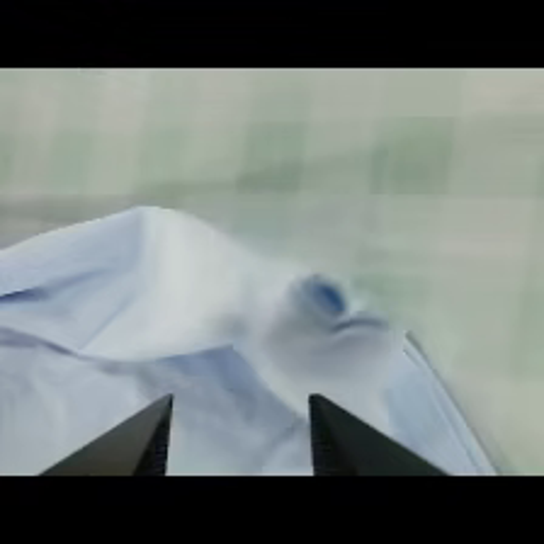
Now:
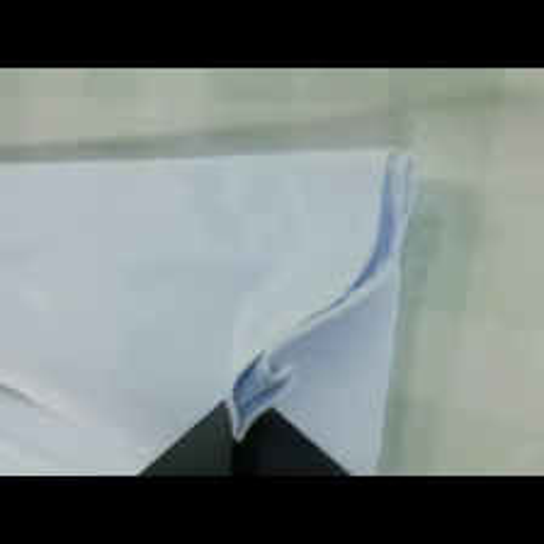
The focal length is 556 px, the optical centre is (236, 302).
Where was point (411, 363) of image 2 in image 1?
out of view
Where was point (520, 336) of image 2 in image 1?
out of view
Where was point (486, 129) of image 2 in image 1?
out of view
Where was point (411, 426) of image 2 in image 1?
out of view
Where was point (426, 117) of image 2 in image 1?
out of view
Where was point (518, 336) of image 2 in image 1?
out of view
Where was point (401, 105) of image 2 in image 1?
out of view
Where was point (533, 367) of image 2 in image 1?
out of view
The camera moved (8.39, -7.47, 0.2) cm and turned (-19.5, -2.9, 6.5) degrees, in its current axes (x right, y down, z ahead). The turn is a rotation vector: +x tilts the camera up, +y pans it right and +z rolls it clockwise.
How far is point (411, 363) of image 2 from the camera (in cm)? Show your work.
Match in image 1: out of view, so can't triangulate
Estimated depth ≈ 23.4 cm
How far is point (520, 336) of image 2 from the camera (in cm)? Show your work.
Match in image 1: out of view, so can't triangulate
Estimated depth ≈ 20.9 cm
